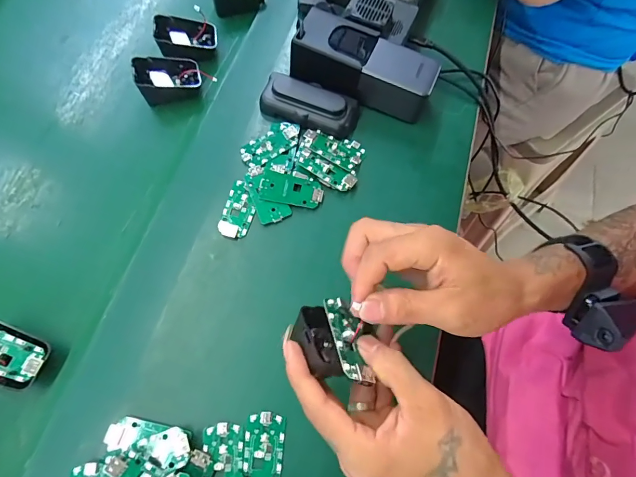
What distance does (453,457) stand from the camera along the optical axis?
0.21 m

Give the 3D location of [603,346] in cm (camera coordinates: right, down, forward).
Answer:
(20.7, 7.8, 27.4)

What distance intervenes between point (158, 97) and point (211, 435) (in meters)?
0.35

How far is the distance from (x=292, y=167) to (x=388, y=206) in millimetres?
110

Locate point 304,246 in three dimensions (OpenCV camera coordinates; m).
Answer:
(-0.013, 0.008, 0.379)

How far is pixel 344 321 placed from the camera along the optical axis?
0.26m

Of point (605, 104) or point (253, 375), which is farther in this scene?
point (605, 104)

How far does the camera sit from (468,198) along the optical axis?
24.29 inches

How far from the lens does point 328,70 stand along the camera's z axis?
0.41 meters

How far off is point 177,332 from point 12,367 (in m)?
0.13

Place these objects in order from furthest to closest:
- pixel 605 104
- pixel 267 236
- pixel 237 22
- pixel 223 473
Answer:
pixel 605 104 > pixel 237 22 > pixel 267 236 > pixel 223 473

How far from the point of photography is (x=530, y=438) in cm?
36.5

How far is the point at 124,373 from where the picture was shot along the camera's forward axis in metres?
0.32

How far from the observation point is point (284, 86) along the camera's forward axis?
0.42 metres

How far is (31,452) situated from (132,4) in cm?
52.8

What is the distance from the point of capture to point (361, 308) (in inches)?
9.62

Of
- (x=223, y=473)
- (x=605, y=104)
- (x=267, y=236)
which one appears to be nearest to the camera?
(x=223, y=473)

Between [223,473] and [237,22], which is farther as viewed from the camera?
[237,22]

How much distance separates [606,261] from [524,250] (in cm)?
71.0

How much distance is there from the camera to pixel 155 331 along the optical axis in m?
0.33

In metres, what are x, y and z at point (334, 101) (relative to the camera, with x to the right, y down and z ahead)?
(0.018, -0.148, 0.411)

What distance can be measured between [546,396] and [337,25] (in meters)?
0.44

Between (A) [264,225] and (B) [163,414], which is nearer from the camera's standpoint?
(B) [163,414]
